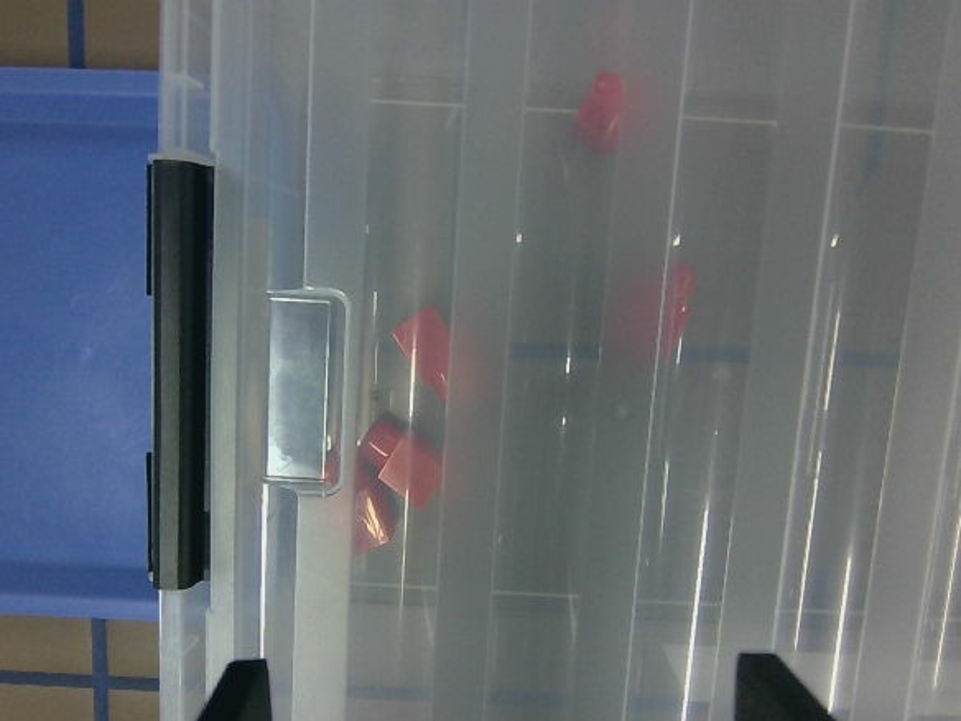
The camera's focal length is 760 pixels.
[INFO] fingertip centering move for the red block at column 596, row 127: 4.5 cm right and 14.3 cm up
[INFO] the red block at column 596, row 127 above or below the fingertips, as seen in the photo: above
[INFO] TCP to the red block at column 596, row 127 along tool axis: 14.0 cm
